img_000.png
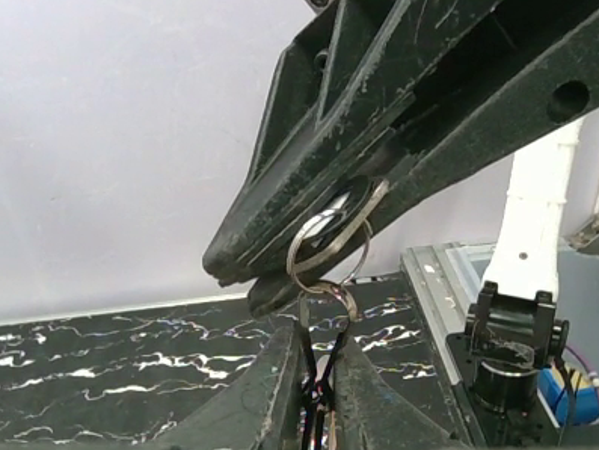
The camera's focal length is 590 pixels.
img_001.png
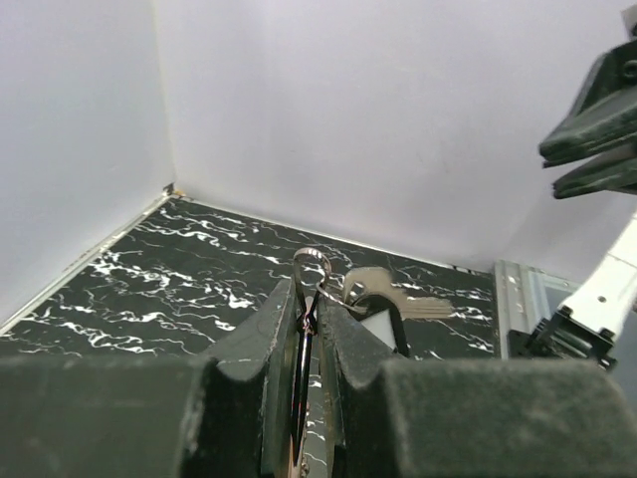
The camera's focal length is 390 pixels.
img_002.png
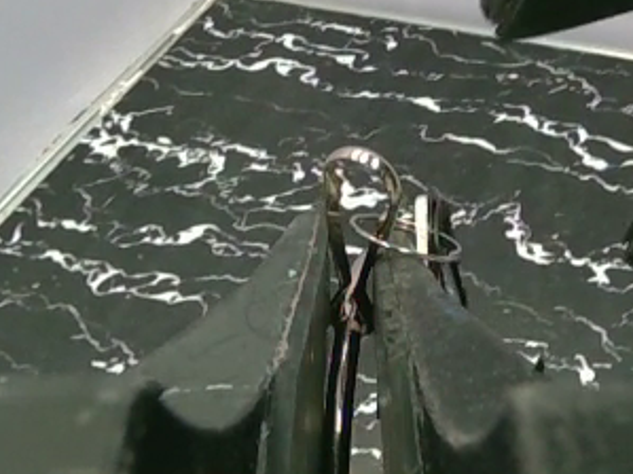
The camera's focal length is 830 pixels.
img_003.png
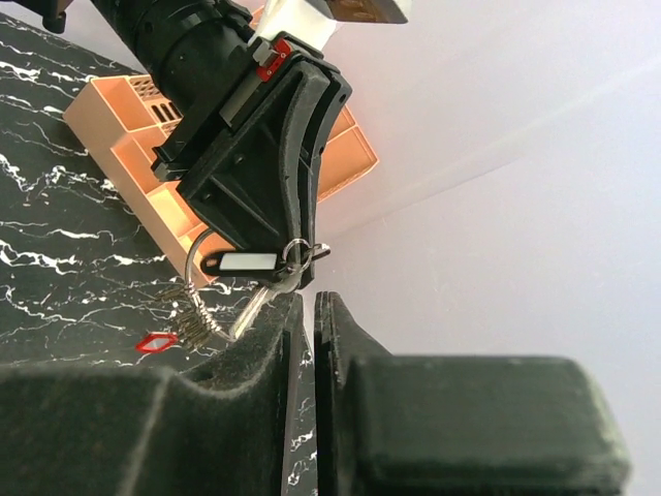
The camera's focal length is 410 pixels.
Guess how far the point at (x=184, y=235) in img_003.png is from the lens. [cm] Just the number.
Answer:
64.6
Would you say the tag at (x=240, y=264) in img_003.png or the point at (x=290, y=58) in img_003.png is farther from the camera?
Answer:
tag at (x=240, y=264) in img_003.png
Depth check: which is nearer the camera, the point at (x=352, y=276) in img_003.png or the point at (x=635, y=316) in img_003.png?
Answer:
point at (x=635, y=316) in img_003.png
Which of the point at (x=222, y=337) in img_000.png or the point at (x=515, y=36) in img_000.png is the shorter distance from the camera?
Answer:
point at (x=515, y=36) in img_000.png
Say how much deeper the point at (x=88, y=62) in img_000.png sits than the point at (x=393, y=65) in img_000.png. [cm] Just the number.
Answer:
55.8
